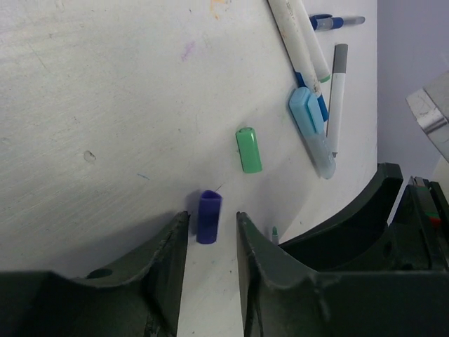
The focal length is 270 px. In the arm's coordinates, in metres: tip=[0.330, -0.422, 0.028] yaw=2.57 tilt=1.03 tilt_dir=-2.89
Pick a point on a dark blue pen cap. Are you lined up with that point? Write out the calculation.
Dark blue pen cap: pixel (208, 216)
Spot straight below the gripper: (205, 213)
Gap right in the picture ≈ 0.002 m
Gap up in the picture ≈ -0.002 m
Picture right, in the arm's axes = (cos(yaw), sin(yaw)) = (cos(2.57), sin(2.57)) = (-0.841, 0.541)
Picture up, in the arm's axes = (-sin(yaw), cos(yaw)) = (-0.541, -0.841)
Move = gap right × picture right + gap up × picture up = 0.002 × (-0.841, 0.541) + (-0.002) × (-0.541, -0.841) = (-0.001, 0.003) m
Goal = tip + move = (0.330, -0.422) + (-0.001, 0.003) = (0.329, -0.419) m
Length of the move = √((-0.001)² + 0.003²) = 0.003 m
Lined up (within 0.02 m)? 0.003 < 0.02, so yes
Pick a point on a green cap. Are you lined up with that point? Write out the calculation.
Green cap: pixel (248, 149)
Spot straight below the gripper: (205, 213)
Gap right in the picture ≈ 0.045 m
Gap up in the picture ≈ 0.033 m
Picture right, in the arm's axes = (cos(yaw), sin(yaw)) = (cos(2.57), sin(2.57)) = (-0.841, 0.541)
Picture up, in the arm's axes = (-sin(yaw), cos(yaw)) = (-0.541, -0.841)
Move = gap right × picture right + gap up × picture up = 0.045 × (-0.841, 0.541) + 0.033 × (-0.541, -0.841) = (-0.056, -0.003) m
Goal = tip + move = (0.330, -0.422) + (-0.056, -0.003) = (0.274, -0.425) m
Length of the move = √((-0.056)² + (-0.003)²) = 0.056 m
Lined up (within 0.02 m)? 0.056 ≥ 0.02, so no
